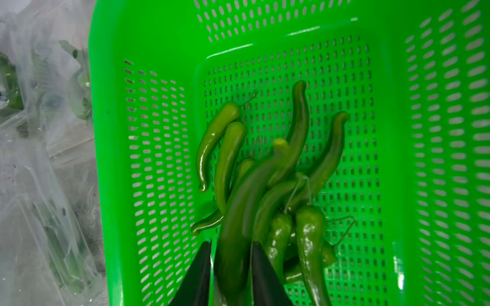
Estimate the left/right move needed to align the gripper with the green basket at (114,131).
A: right by 9.3 cm B: left by 9.3 cm
B

How far is it, along the gripper's heading, from the fingertips to the green basket at (114,131)?
A: 10.6 cm B: 5.9 cm
B

Measure how far the green basket at (114,131) sits above or below the gripper's centerline in the wrist view.
A: down by 4.3 cm B: up by 4.3 cm
B

